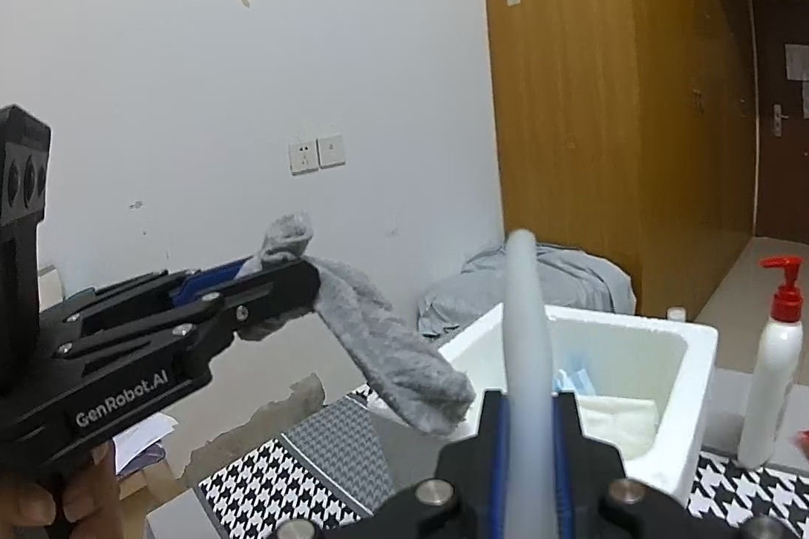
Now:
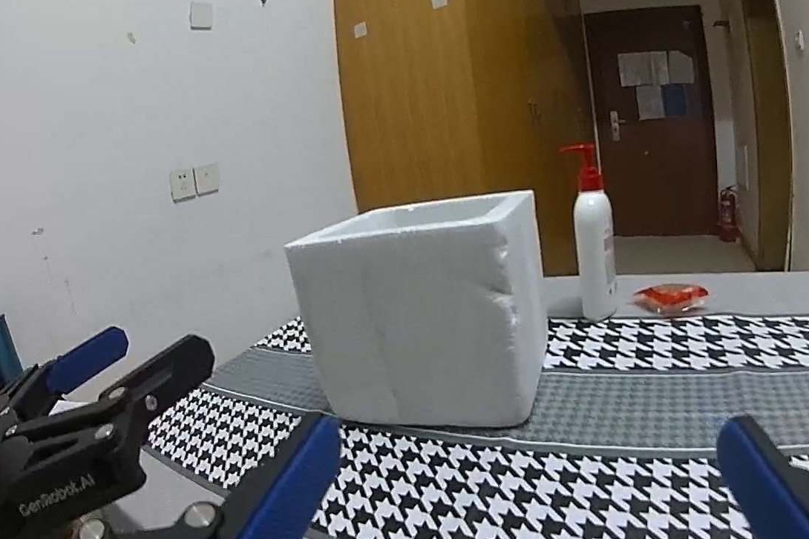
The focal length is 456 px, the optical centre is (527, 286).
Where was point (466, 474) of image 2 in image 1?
out of view
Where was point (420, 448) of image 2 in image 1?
out of view
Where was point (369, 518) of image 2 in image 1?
out of view
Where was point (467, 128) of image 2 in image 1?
[626, 120]
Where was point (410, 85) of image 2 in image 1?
[567, 64]
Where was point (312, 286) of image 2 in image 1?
[402, 465]
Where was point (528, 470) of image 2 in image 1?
out of view
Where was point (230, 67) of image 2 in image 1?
[362, 32]
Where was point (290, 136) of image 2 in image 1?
[430, 107]
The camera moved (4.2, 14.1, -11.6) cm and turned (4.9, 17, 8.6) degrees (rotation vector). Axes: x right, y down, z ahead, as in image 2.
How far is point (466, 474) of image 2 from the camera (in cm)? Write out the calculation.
Match in image 1: out of view, so can't triangulate
Estimated depth ≈ 29.6 cm
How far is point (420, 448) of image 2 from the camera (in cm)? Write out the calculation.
Match in image 1: out of view, so can't triangulate
Estimated depth ≈ 33.0 cm
